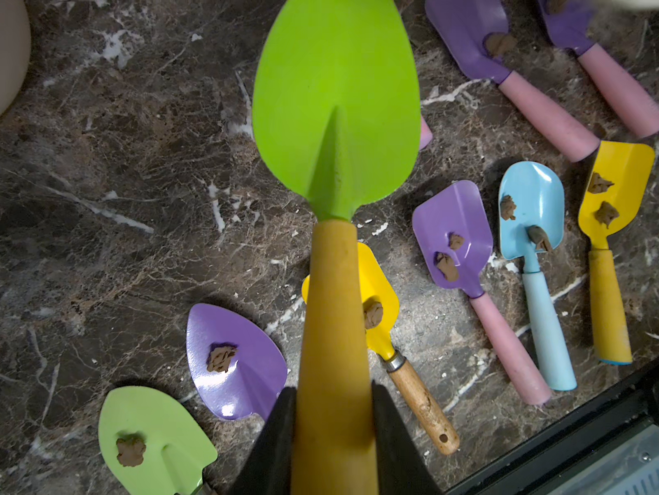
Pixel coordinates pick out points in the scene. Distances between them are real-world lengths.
How far are the spot at pixel (57, 433) and the spot at pixel (101, 155) from each other? 211 millimetres
How far are the spot at pixel (251, 348) and the lime-green hand trowel @ (335, 107) from each other? 196 millimetres
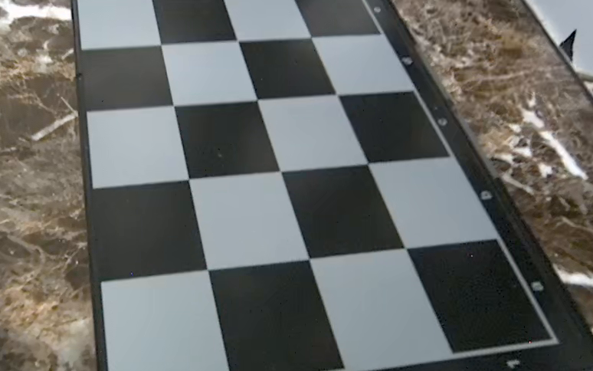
How far are the folded chessboard @ (289, 138) and the spot at pixel (395, 88) from each other? 56 millimetres
How far are the spot at pixel (147, 309) and the spot at pixel (136, 60) from each other? 99 millimetres
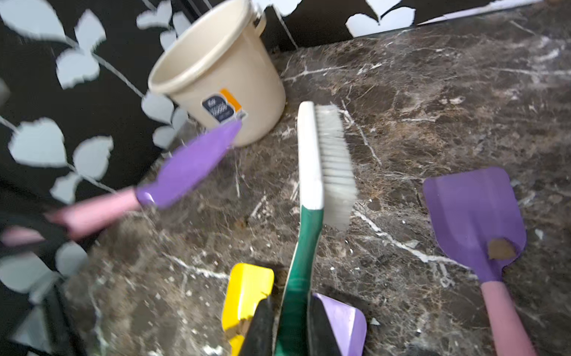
How far are the spot at pixel (185, 26) and the spot at pixel (71, 345) from each other? 757 millimetres
How far are the spot at pixel (74, 334) and the spot at pixel (356, 18) from each other? 793 millimetres
